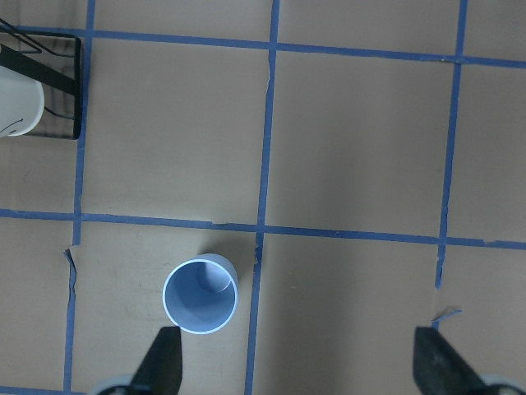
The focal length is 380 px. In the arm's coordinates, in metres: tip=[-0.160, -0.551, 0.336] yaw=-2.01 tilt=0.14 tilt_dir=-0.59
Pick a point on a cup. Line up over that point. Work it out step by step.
Cup: pixel (200, 290)
Going straight down, the gripper lands at: (272, 248)
Error right in the picture ≈ -0.096 m
Error up in the picture ≈ -0.050 m
Picture right, in the arm's axes = (cos(yaw), sin(yaw)) = (cos(-2.01), sin(-2.01)) = (-0.425, -0.905)
Picture up, in the arm's axes = (-sin(yaw), cos(yaw)) = (0.905, -0.425)
Move = error right · picture right + error up · picture up = -0.096 · (-0.425, -0.905) + (-0.050) · (0.905, -0.425) = (-0.004, 0.108) m
Goal = tip + move = (-0.160, -0.551) + (-0.004, 0.108) = (-0.164, -0.443) m
Distance to move = √((-0.004)² + 0.108²) = 0.108 m
Lined up before the move (within 0.02 m)? 0.108 ≥ 0.02, so no
